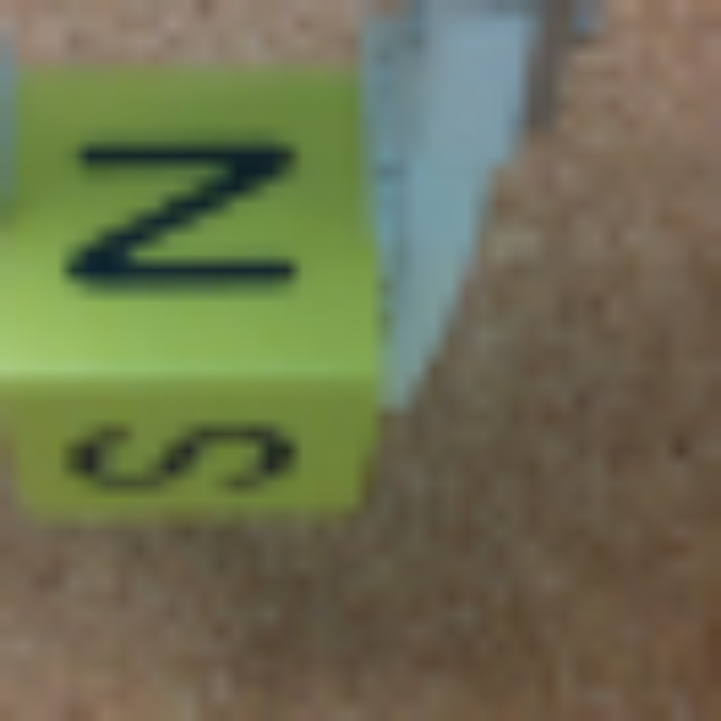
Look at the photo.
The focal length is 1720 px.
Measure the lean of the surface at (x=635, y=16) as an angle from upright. 90 degrees
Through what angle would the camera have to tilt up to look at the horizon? 59 degrees
